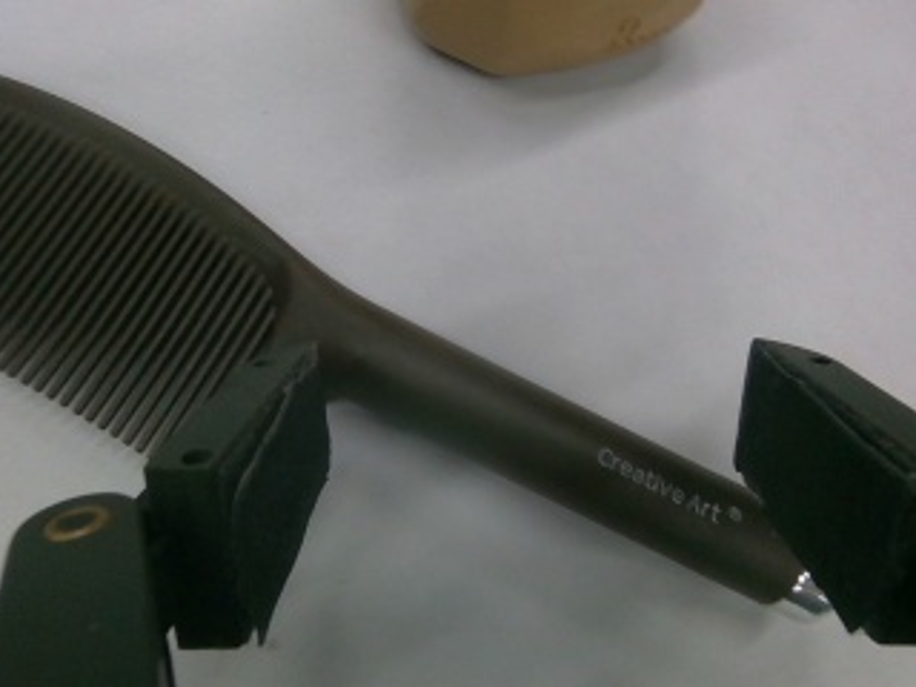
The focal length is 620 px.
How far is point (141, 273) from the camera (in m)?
0.120
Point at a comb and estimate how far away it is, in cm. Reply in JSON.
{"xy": [61, 250], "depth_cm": 11.9}
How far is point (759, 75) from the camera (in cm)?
17.3
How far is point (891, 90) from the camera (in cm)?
18.2
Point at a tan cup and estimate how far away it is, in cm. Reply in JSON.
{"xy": [516, 35], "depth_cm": 13.8}
